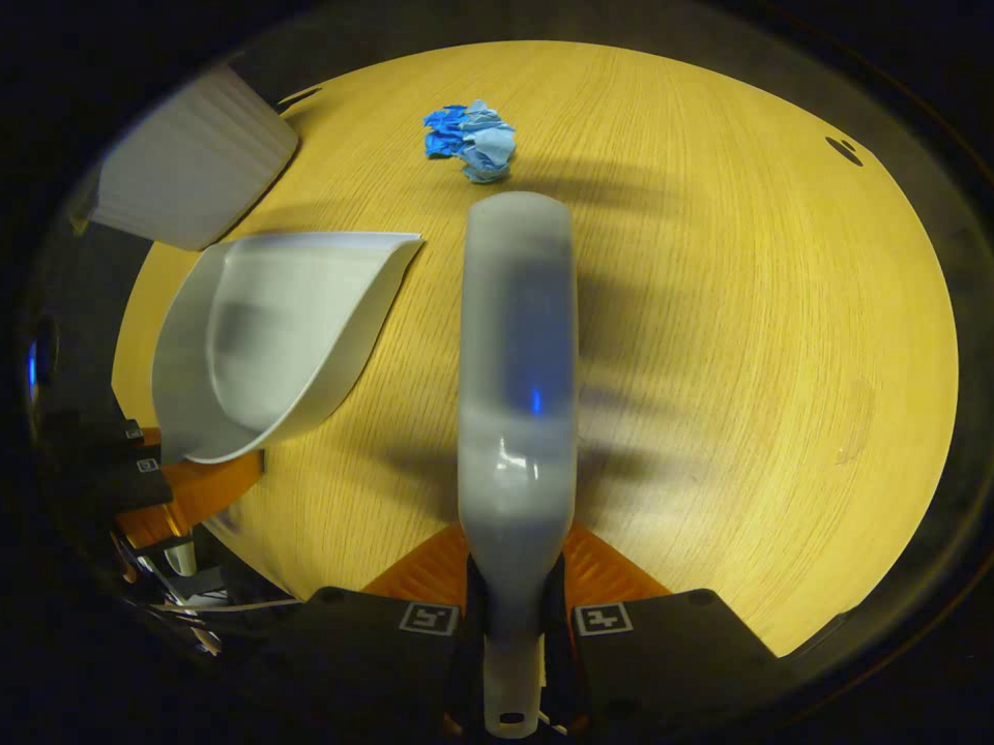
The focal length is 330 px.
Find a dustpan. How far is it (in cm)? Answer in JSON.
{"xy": [282, 331], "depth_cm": 16.9}
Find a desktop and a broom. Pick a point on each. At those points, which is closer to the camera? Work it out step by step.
Desktop: at (758, 341), depth ≈ 13.0 cm
Broom: at (518, 362), depth ≈ 9.4 cm
Compare the depths: 9.4 < 13.0
Answer: broom
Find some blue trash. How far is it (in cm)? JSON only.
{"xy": [472, 140], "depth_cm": 14.3}
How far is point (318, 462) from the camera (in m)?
0.166
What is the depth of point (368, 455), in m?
0.161
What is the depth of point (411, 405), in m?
0.157
